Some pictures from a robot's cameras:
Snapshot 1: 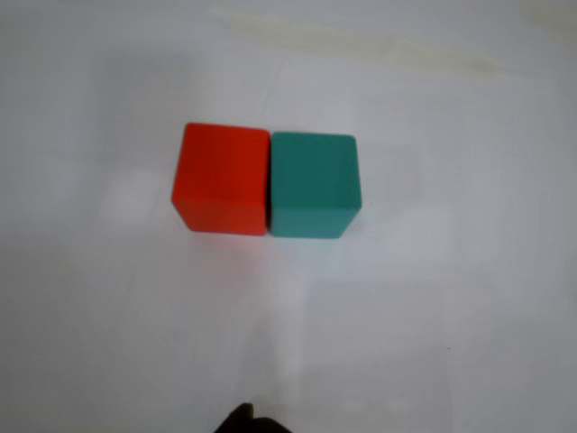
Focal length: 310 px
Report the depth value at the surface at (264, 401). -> 14.4 centimeters.
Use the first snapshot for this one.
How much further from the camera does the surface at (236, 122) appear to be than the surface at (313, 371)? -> 4.9 centimeters.
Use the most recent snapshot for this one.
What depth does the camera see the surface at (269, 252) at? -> 16.9 centimeters.
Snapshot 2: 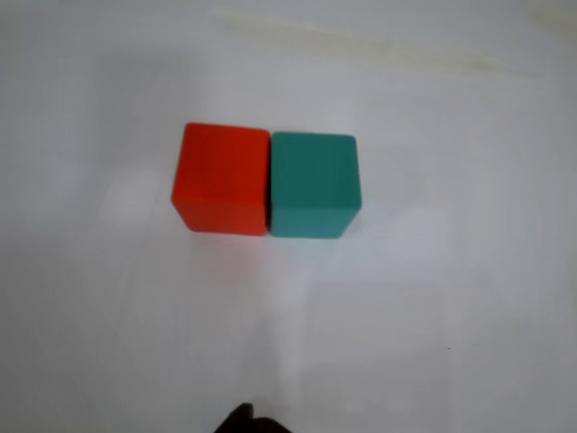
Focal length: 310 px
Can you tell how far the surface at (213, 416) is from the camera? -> 14.0 centimeters.
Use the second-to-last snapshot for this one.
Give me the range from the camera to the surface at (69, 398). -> 14.0 centimeters.
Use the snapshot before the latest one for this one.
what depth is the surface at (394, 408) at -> 14.5 centimeters.
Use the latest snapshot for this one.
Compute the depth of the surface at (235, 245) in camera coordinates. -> 16.7 centimeters.
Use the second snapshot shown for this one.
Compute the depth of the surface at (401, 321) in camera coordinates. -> 15.8 centimeters.
